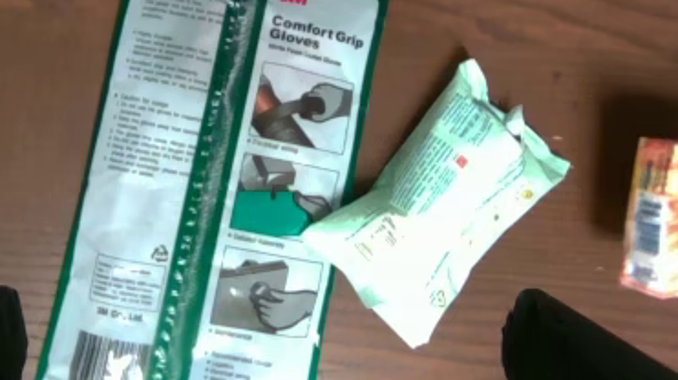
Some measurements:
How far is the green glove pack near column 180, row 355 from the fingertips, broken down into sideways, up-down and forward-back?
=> 3.8 centimetres to the left, 15.6 centimetres down and 13.2 centimetres forward in the hand's frame.
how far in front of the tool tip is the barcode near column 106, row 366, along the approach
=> Roughly 12.6 centimetres ahead of the tips.
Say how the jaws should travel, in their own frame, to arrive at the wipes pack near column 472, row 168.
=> In the gripper frame, the offset from the fingertips to the wipes pack near column 472, row 168 is 10.3 centimetres to the right, 7.8 centimetres down and 17.5 centimetres forward.
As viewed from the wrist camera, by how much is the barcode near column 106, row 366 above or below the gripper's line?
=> You need 15.8 centimetres down.
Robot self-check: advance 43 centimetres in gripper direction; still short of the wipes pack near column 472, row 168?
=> no
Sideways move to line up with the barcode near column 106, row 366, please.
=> 7.2 centimetres to the left, approximately.
